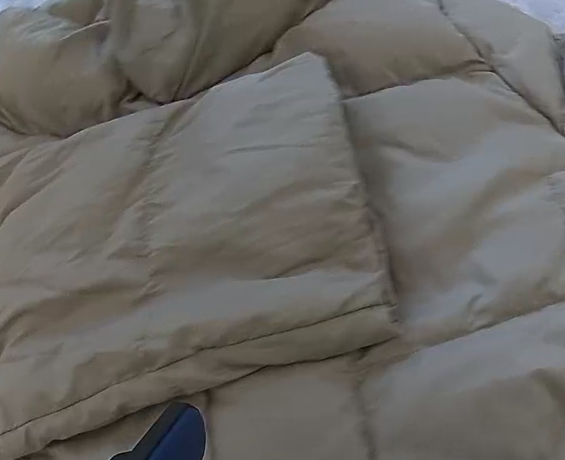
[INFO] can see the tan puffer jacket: Y
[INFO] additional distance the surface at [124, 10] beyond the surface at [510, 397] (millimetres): 116
